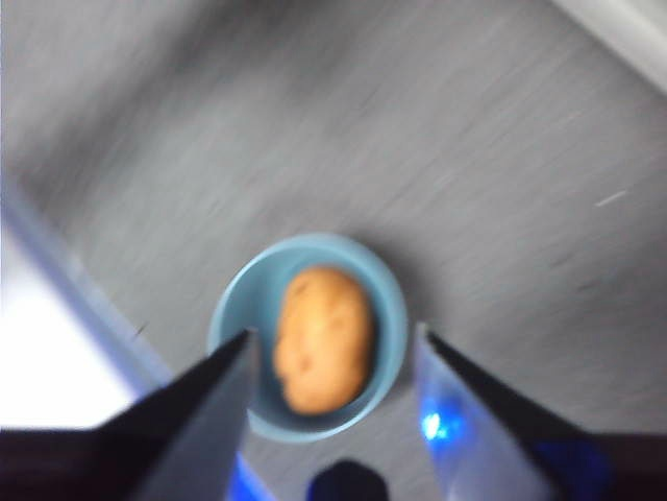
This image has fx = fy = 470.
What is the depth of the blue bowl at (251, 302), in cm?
28.9
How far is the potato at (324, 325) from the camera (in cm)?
29.1
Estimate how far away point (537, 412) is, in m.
0.088
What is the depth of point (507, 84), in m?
0.359
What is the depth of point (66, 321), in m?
0.374
